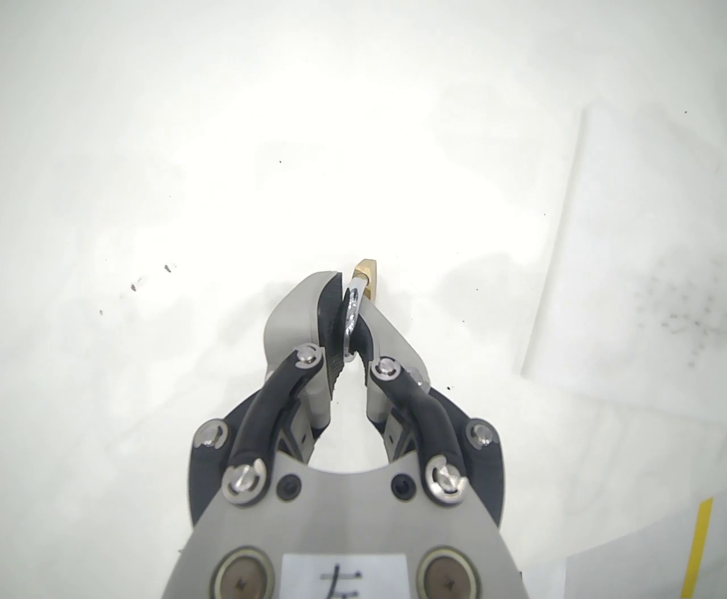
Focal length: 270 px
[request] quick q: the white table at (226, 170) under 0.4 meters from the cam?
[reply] yes
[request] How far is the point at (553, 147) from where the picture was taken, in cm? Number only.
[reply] 18
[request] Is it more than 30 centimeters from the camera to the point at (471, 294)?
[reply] no
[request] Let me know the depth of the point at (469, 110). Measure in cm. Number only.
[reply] 17
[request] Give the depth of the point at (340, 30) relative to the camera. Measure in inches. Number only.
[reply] 6
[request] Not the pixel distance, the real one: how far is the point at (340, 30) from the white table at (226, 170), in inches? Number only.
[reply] 4
